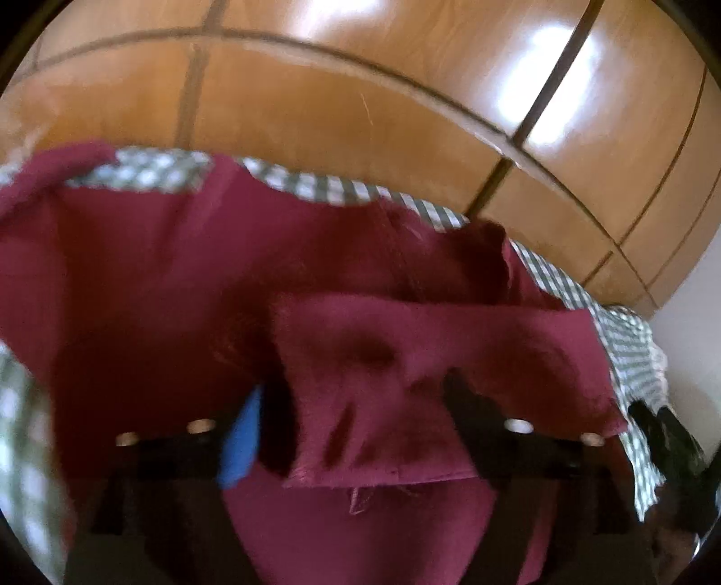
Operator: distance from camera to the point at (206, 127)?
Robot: about 26.8cm
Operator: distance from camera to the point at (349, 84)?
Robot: about 25.3cm
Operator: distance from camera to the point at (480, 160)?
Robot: about 33.4cm
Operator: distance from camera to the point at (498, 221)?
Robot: about 41.3cm
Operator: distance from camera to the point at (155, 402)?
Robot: about 9.8cm
